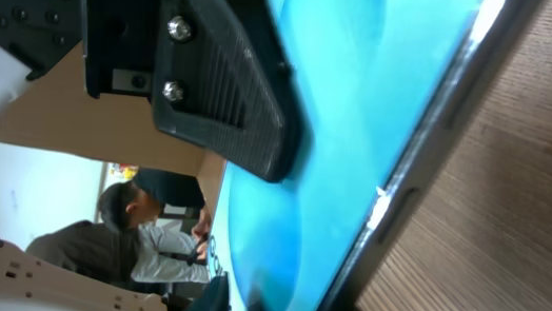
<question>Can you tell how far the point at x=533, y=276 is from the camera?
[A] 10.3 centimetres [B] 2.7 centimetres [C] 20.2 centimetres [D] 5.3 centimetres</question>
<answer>C</answer>
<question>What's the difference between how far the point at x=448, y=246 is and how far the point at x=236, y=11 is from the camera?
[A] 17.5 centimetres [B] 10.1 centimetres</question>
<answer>A</answer>
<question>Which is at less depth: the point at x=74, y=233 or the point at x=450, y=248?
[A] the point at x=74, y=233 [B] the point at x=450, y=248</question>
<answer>B</answer>
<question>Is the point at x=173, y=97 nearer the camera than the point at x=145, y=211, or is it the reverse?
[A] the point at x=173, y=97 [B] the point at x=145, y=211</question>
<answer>A</answer>
